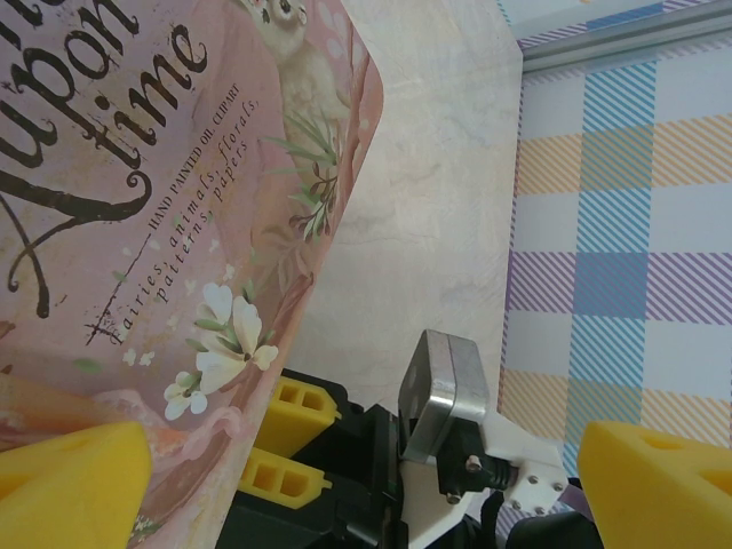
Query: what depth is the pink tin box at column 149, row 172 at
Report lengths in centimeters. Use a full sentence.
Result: Looking through the camera, the pink tin box at column 149, row 172 is about 10.3 centimeters away.
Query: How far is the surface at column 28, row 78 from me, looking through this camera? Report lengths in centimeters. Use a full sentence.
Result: Measured from the camera, the surface at column 28, row 78 is 8.2 centimeters away.
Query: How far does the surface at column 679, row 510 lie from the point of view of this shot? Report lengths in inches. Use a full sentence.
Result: The z-distance from the camera to the surface at column 679, row 510 is 2.6 inches.
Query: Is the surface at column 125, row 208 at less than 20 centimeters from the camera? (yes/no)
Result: yes
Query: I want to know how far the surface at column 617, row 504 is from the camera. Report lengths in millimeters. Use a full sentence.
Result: From where the picture was taken, the surface at column 617, row 504 is about 81 millimeters away.
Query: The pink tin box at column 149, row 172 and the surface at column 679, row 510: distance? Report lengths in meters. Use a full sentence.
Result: The pink tin box at column 149, row 172 and the surface at column 679, row 510 sit about 0.118 meters from each other.
